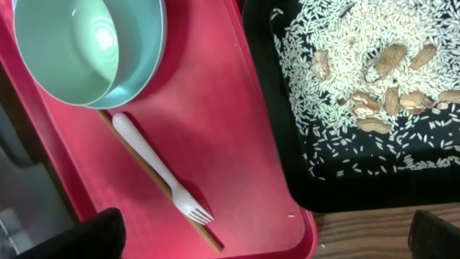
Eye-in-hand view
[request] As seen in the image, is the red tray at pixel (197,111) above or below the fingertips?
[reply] above
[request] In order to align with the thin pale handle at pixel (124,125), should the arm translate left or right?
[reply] left
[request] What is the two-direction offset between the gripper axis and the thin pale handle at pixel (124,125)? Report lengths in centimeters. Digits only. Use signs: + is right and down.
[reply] -15.7, 7.4
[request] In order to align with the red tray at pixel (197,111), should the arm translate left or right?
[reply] left
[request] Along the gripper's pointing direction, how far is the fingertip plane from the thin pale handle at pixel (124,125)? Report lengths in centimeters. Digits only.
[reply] 21.6
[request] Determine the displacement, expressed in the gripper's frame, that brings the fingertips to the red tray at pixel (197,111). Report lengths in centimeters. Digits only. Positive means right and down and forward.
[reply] -7.1, 5.1, 20.1
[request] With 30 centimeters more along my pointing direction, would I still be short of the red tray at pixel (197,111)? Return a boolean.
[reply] false
